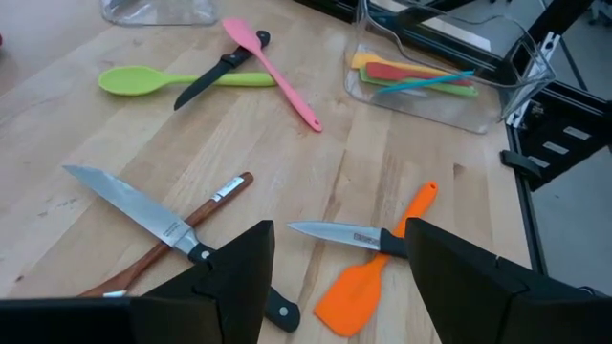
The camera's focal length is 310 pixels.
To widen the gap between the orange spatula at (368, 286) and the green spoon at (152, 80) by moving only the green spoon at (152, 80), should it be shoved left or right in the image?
left

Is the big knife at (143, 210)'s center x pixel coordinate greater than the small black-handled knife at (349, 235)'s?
no

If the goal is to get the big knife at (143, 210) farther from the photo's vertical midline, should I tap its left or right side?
right

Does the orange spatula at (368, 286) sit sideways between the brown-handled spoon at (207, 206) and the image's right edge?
yes

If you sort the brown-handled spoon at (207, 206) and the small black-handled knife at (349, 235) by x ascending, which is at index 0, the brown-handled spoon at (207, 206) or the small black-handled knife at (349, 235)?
the brown-handled spoon

